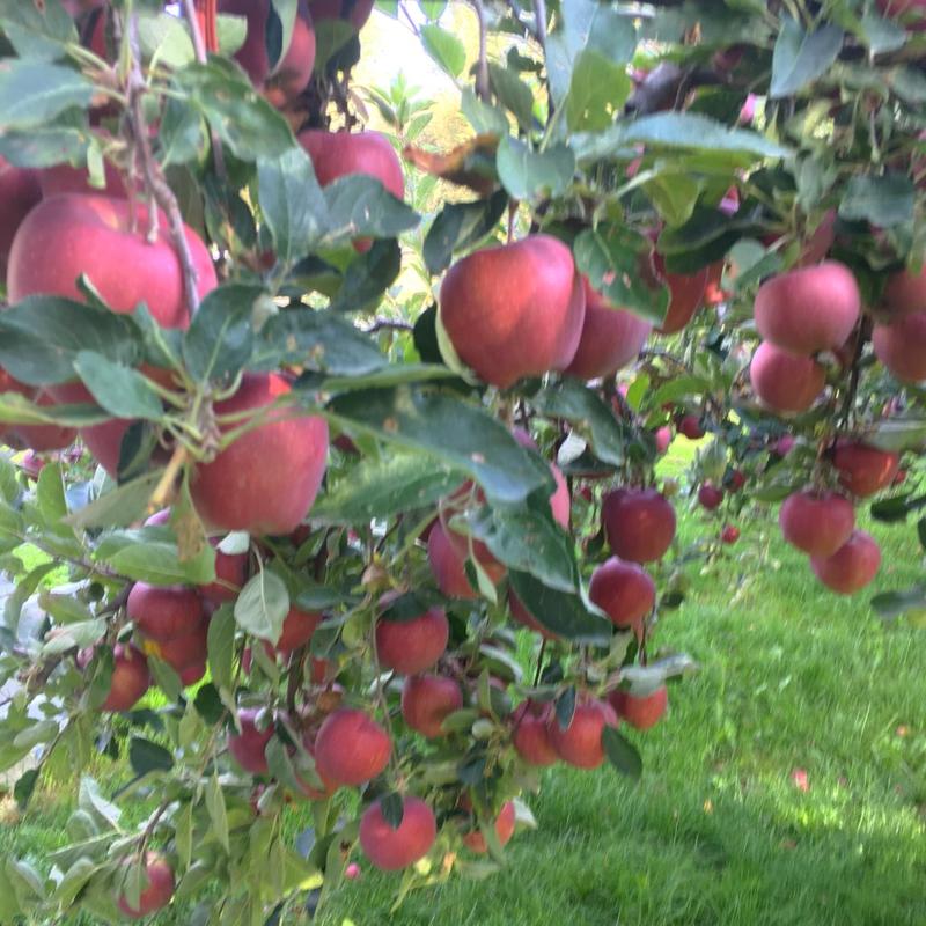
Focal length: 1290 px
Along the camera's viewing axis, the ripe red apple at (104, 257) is 19.6in out.
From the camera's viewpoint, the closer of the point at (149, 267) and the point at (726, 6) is the point at (149, 267).
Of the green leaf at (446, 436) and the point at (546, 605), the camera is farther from the point at (546, 605).
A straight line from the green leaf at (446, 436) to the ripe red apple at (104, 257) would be 5.9in long.
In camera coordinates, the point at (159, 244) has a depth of 20.1in.
